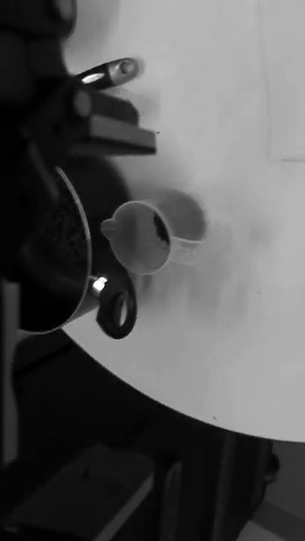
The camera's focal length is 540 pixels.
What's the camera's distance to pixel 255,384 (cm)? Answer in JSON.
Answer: {"estimate_cm": 65.5}
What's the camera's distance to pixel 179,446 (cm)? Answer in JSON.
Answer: {"estimate_cm": 111.2}
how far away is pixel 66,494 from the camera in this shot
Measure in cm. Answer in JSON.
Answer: {"estimate_cm": 14.9}
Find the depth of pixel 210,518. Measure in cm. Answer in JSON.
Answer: {"estimate_cm": 131.0}
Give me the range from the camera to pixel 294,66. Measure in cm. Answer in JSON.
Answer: {"estimate_cm": 51.7}
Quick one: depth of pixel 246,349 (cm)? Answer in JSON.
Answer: {"estimate_cm": 64.9}
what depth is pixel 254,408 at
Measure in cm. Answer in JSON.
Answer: {"estimate_cm": 66.6}
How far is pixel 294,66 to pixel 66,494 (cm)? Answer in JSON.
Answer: {"estimate_cm": 48.0}
